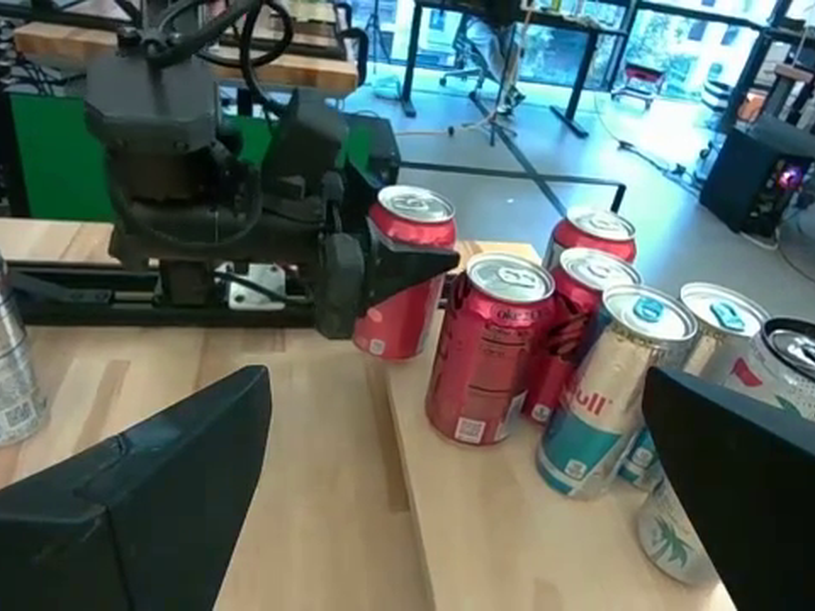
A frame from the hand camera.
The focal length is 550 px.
Query: Where, left or right, would the Coke Zero can near (598, 229) be in a top-bottom flipped copy of the picture?
Result: right
Query: To keep the Coca-Cola can near (500, 306) from colliding with the white black-rimmed can near (805, 370), which sideways direction in the image should it not be moved, left or right?
Result: right
Query: In the camera's view, shifting the gripper which way, left or right, would narrow the sideways gap to the Coke Zero can near (598, 229)?
Result: right
Query: In a mirror-image copy of the picture, is the Coca-Cola can near (500, 306) farther right than the white black-rimmed can near (805, 370)?
Result: yes
Query: If the Coke Zero can near (598, 229) and the white black-rimmed can near (805, 370) were towed in a line straight toward the camera, would the Coke Zero can near (598, 229) be in front?
Result: no
